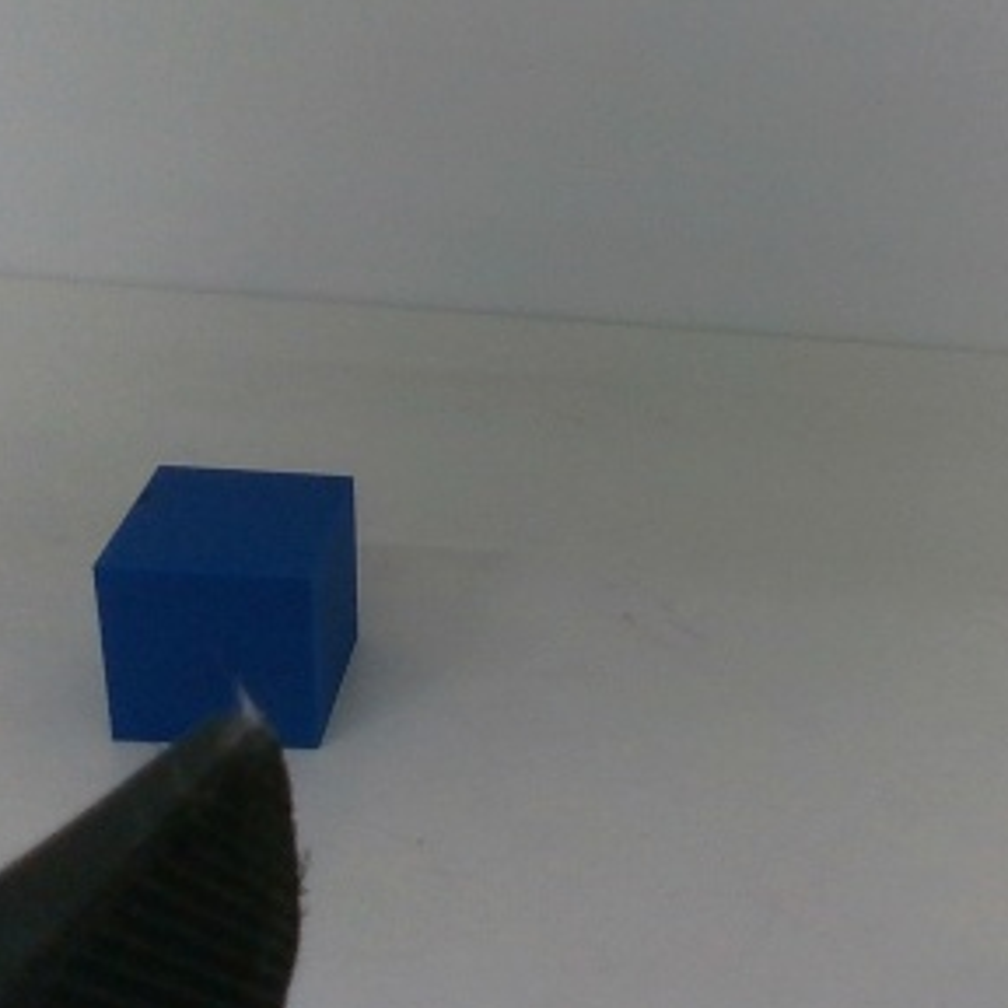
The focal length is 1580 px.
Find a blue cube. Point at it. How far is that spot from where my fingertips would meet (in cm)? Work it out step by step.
Where the fingertips would meet: pixel (771, 834), depth ≈ 11.9 cm
Blue cube: pixel (225, 603), depth ≈ 37.1 cm
Forward = object depth - fingertip depth = 37.1 - 11.9 = 25.2 cm
Right of the fingertips ≈ -11.2 cm
Down from the fingertips ≈ 1.4 cm
Total distance = √(forward² + right² + down²) = √(25.2² + (-11.2)² + 1.4²) = 27.6 cm
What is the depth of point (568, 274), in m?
0.650
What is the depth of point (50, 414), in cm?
55.1
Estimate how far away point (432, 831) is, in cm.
37.1
